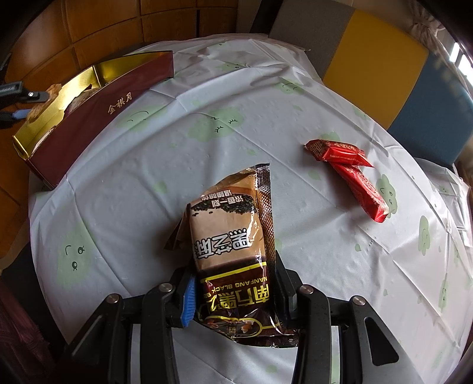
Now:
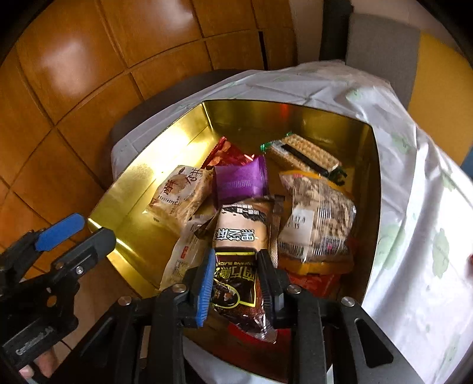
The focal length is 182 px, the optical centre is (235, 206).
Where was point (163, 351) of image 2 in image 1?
on the gripper
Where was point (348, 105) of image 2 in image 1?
[202, 51]
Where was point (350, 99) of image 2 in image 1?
[209, 48]
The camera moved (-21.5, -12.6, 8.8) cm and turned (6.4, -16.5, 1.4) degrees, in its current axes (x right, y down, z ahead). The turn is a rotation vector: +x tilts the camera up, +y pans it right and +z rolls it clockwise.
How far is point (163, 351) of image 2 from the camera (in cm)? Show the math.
Match in image 1: it moves with the camera, so can't triangulate
Depth ≈ 4.0 cm
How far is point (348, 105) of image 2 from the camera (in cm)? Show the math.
Match in image 1: (202, 51)
Lens distortion: too large to triangulate
Depth ≈ 27.0 cm
